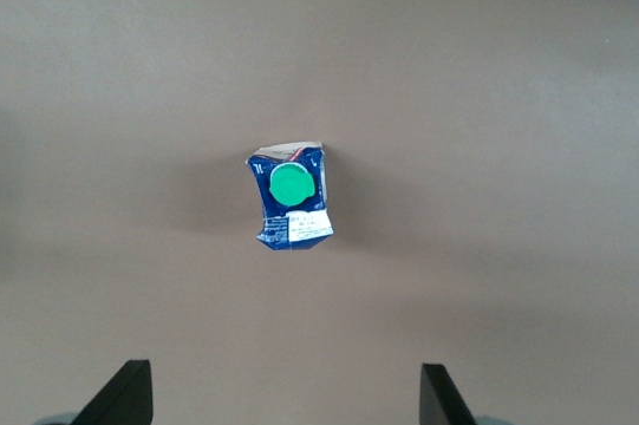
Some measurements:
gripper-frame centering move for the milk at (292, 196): Left by 0.009 m and up by 0.047 m.
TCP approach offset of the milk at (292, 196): 0.196 m.
